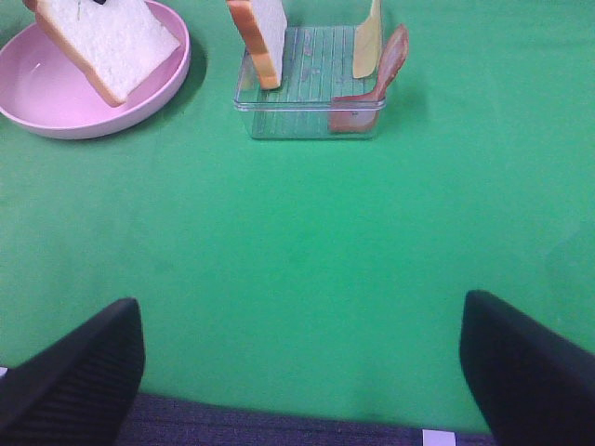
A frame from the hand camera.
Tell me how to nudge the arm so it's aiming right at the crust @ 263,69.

Left 2.5 cm and up 3.6 cm

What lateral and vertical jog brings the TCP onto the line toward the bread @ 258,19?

Left 2.7 cm and up 8.0 cm

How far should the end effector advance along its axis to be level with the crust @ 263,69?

36.8 cm

